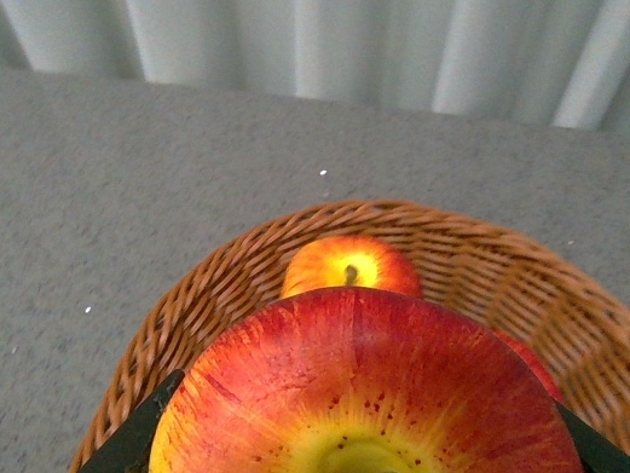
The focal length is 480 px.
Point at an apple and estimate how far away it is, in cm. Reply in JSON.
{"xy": [358, 421], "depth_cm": 6.6}
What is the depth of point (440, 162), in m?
0.40
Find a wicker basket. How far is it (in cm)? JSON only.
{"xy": [481, 270], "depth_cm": 25.4}
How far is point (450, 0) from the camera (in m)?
0.39
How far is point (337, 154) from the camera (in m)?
0.41
